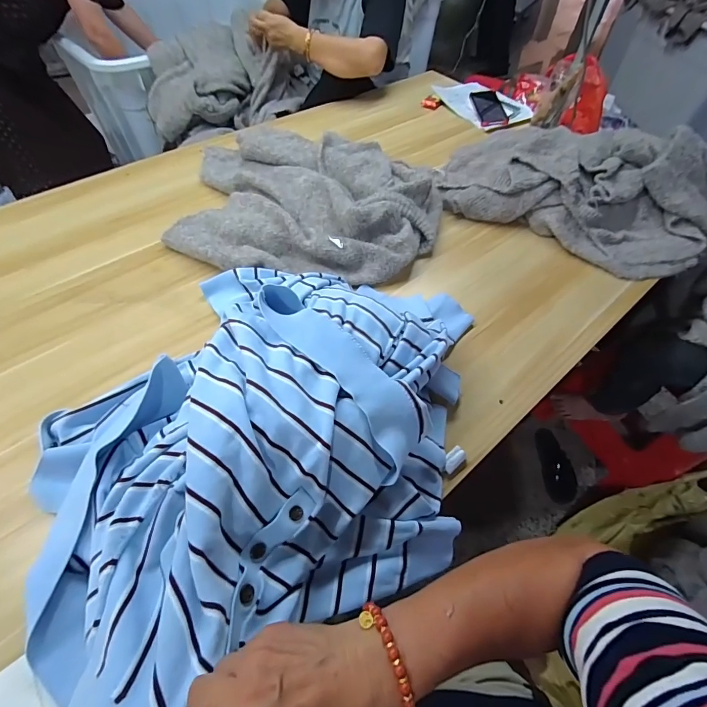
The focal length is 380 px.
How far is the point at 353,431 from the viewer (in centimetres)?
39.6

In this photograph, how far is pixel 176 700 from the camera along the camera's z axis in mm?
257

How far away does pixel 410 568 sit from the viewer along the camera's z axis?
0.427 meters

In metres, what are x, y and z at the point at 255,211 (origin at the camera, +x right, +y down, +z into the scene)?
(-0.192, -0.277, 0.740)

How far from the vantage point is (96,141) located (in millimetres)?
1471

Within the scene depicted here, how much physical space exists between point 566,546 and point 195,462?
320 mm

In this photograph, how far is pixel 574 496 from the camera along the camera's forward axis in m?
1.166

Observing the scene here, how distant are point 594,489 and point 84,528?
129.1 cm

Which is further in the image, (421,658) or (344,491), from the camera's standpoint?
(344,491)

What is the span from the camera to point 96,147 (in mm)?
1460

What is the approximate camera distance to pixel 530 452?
1.274 m

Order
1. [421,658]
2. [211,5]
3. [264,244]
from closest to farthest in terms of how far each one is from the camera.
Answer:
[421,658] → [264,244] → [211,5]

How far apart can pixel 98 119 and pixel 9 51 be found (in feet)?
1.609

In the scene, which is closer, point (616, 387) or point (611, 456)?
point (616, 387)

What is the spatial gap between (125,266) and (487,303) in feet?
2.197

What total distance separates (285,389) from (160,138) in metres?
1.229

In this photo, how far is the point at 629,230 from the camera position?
78.1 centimetres

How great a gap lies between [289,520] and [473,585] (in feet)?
0.584

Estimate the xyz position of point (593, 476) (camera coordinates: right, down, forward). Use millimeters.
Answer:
(767, 391, 1208)

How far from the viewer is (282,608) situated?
14.28 inches

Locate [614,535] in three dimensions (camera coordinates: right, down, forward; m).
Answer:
(0.732, 0.511, 1.061)

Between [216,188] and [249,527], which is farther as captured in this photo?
[216,188]

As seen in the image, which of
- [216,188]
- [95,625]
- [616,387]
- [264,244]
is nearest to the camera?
[95,625]
